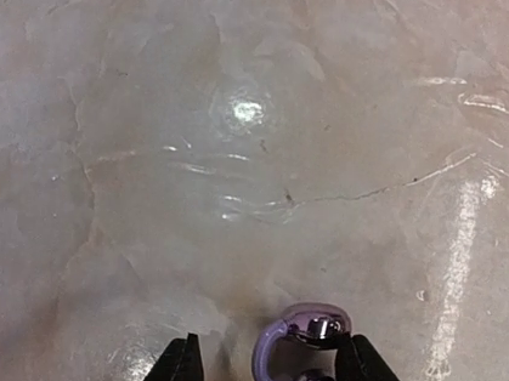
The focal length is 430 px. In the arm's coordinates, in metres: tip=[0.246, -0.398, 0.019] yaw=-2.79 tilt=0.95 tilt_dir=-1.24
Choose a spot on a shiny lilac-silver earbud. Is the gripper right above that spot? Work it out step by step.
Shiny lilac-silver earbud: pixel (314, 324)
Going straight down, the gripper lands at: (267, 354)
Gap right in the picture ≈ 0.011 m
Gap up in the picture ≈ 0.007 m
Picture right, in the arm's axes = (cos(yaw), sin(yaw)) = (cos(-2.79), sin(-2.79)) = (-0.939, -0.344)
Picture up, in the arm's axes = (-sin(yaw), cos(yaw)) = (0.344, -0.939)
Move = gap right × picture right + gap up × picture up = 0.011 × (-0.939, -0.344) + 0.007 × (0.344, -0.939) = (-0.008, -0.010) m
Goal = tip + move = (0.246, -0.398) + (-0.008, -0.010) = (0.238, -0.408) m
Length of the move = √((-0.008)² + (-0.010)²) = 0.013 m
Lined up (within 0.02 m)? 0.013 < 0.02, so yes
